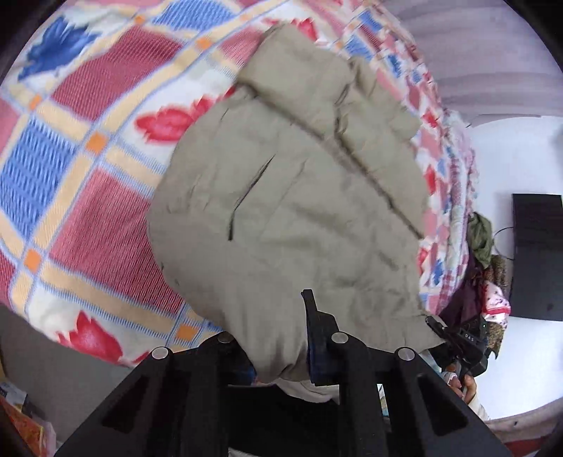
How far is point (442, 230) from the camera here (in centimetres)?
70.6

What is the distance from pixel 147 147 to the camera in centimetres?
16.2

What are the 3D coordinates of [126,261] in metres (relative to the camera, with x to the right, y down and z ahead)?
(-0.138, 0.019, 0.154)

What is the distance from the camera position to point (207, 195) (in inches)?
6.98

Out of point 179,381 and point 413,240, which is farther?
point 413,240

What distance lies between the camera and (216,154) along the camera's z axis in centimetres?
18.1

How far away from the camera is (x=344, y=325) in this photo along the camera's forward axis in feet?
0.805

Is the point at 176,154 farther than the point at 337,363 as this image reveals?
Yes

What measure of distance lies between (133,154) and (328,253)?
9.49 inches

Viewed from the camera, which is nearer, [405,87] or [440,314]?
[405,87]

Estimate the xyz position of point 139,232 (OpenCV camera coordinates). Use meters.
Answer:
(-0.129, -0.007, 0.163)

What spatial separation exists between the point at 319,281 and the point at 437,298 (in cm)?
69.0

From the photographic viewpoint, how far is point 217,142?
18.2 centimetres

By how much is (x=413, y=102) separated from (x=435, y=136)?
167mm

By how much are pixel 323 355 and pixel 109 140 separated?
0.231 metres

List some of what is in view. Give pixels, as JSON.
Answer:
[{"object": "woven bedspread", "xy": [88, 183]}]

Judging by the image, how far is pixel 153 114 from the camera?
158mm

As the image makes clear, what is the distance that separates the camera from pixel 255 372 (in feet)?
0.245
